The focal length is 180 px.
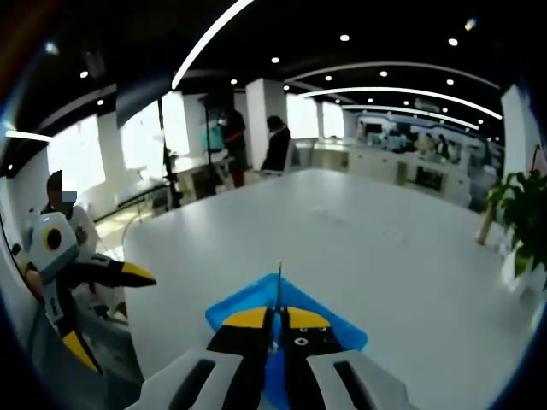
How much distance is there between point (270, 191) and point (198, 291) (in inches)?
22.26

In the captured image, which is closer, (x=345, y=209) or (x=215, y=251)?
(x=215, y=251)

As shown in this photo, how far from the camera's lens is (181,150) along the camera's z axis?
355.7cm

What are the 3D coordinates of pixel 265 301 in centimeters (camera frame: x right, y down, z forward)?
(-1.6, 12.9, 26.1)

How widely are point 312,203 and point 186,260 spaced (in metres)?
0.45

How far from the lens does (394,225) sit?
45.9 centimetres

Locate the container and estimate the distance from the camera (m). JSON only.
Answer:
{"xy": [232, 308], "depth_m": 0.224}

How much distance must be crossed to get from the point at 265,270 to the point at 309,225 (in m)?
0.21

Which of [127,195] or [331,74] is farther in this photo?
[331,74]

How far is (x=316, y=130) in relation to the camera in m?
5.13

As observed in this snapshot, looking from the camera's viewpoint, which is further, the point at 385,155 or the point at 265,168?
the point at 385,155

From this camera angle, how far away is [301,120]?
184.18 inches

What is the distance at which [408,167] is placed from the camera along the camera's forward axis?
251.3 cm

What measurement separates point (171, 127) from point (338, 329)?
443.6cm

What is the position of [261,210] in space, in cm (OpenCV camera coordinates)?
(-4.8, -2.8, 60.8)

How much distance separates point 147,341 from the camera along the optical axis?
184 millimetres

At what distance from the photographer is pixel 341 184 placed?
2.719 feet

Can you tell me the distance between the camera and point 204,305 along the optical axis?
268 mm
